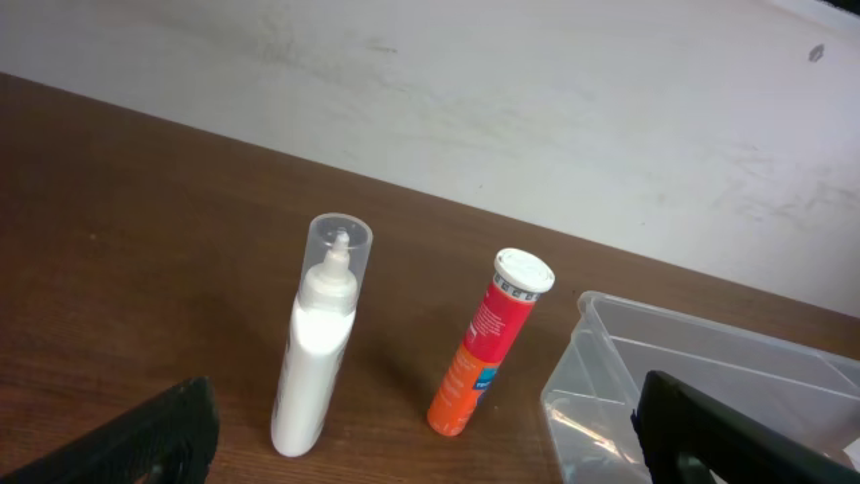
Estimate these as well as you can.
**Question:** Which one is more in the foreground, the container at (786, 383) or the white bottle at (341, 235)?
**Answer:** The white bottle.

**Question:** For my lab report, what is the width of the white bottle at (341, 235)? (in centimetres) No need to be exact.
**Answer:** 3 centimetres.

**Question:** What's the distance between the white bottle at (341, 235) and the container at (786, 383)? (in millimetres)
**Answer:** 393 millimetres.

